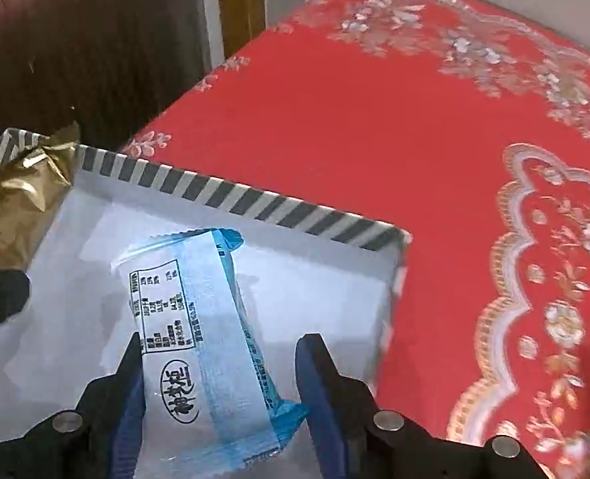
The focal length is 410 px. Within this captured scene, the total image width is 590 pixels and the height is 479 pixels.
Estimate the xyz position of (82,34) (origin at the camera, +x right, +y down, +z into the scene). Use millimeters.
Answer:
(-231, -236, 376)

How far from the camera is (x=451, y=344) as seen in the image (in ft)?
0.569

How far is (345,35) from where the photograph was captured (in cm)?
33.6

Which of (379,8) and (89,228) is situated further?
(379,8)

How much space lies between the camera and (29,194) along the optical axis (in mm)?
144

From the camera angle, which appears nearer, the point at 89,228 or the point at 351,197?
the point at 89,228

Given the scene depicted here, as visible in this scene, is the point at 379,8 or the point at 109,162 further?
the point at 379,8

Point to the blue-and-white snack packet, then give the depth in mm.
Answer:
[207, 346], 100 mm

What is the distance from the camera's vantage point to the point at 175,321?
0.106m

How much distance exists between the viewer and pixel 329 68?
298 millimetres

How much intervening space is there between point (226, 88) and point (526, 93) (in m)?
0.258

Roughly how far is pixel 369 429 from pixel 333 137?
201 millimetres

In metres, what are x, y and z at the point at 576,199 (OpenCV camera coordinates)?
(0.197, -0.026, 0.234)

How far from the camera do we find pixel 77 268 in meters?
0.179

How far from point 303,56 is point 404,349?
0.784ft

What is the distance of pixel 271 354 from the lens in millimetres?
163

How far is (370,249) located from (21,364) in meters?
0.163

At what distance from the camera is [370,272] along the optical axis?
180 millimetres
